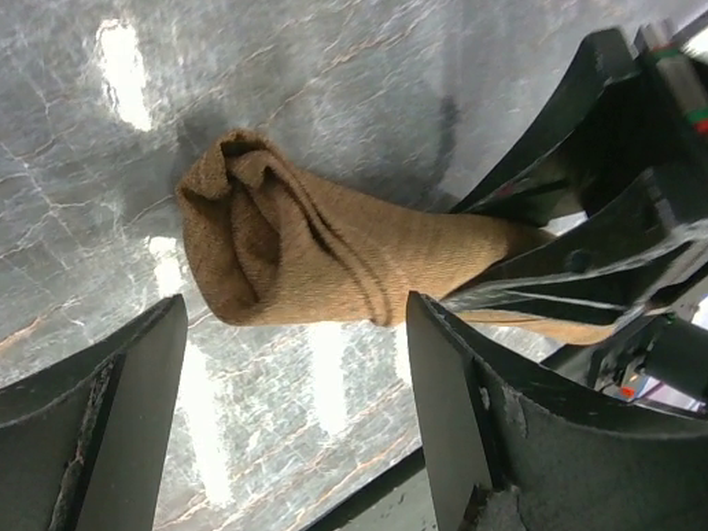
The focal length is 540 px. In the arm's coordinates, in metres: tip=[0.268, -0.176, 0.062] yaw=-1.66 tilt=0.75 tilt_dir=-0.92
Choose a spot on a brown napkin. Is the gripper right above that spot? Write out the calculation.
Brown napkin: at (286, 246)
Where the gripper would land: (226, 256)
Offset right in the image ≈ 0.014 m
Offset up in the image ≈ 0.006 m
Image right, in the arm's axes = (cos(yaw), sin(yaw)) = (cos(-1.66), sin(-1.66)) = (-0.089, -0.996)
Image up, in the arm's axes = (-sin(yaw), cos(yaw)) = (0.996, -0.089)
Move = offset right × image right + offset up × image up = 0.014 × (-0.089, -0.996) + 0.006 × (0.996, -0.089) = (0.005, -0.014) m
New position = tip + move = (0.268, -0.176) + (0.005, -0.014) = (0.273, -0.190) m
Length of the move = √(0.005² + (-0.014)²) = 0.015 m
Lined up (within 0.02 m)? 0.015 < 0.02, so yes
